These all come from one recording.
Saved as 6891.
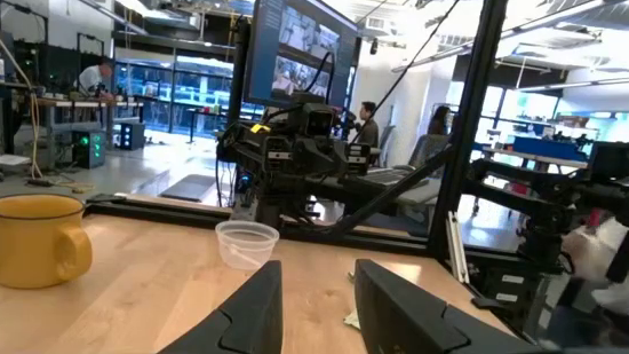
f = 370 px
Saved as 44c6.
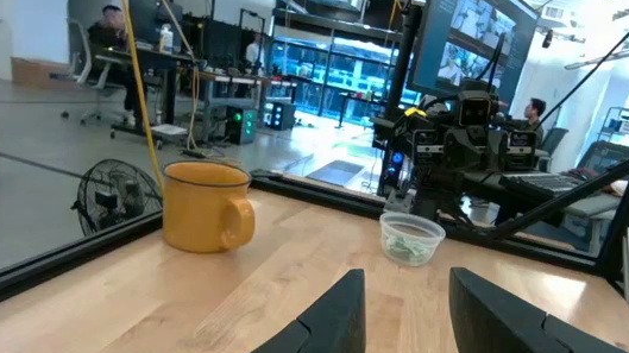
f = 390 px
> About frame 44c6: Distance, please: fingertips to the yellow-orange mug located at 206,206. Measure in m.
0.416 meters
